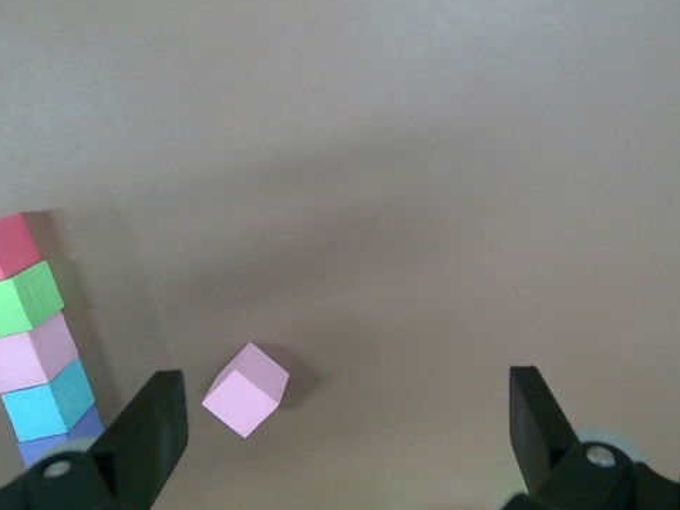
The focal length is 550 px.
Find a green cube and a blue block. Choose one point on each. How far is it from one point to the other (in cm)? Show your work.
Green cube: at (10, 306), depth: about 57.6 cm
Blue block: at (46, 410), depth: about 59.6 cm
Gap in the image plane: about 12.1 cm
Depth gap = 59.6 - 57.6 = 2.0 cm
Total distance = sqrt(gap in the image plane^2 + depth gap^2) = sqrt(12.1^2 + 2.0^2) = 12.3 cm
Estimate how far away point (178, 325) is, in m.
0.645
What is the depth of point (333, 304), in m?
0.630
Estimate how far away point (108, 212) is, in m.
0.620
